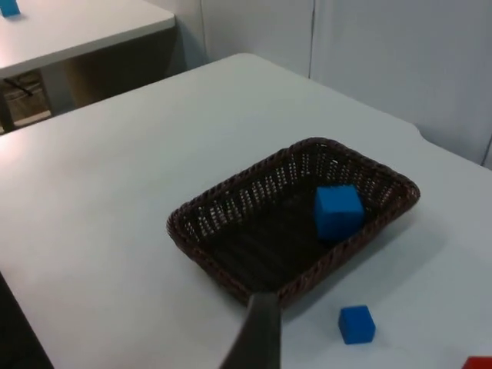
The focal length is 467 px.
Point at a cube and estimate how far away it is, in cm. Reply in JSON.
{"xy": [338, 211], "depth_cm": 56.0}
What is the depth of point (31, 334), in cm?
53.1
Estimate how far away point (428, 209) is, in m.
0.660
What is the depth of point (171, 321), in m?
0.532
